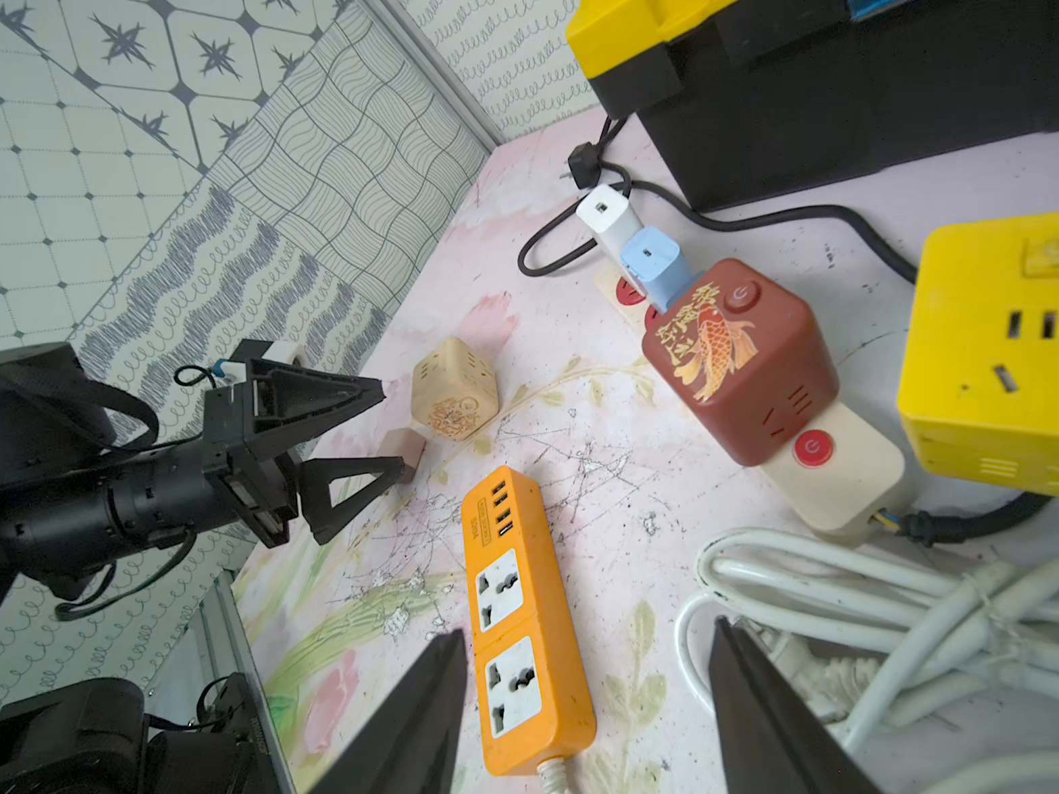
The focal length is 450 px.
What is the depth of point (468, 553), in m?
0.300
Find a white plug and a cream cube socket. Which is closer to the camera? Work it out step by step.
White plug: pixel (604, 209), depth ≈ 28.7 cm
Cream cube socket: pixel (456, 386), depth ≈ 37.1 cm
Depths: 28.7 < 37.1
Answer: white plug
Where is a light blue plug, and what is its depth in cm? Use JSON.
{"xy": [650, 257], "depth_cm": 25.9}
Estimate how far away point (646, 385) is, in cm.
31.8
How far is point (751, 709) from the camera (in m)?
0.072
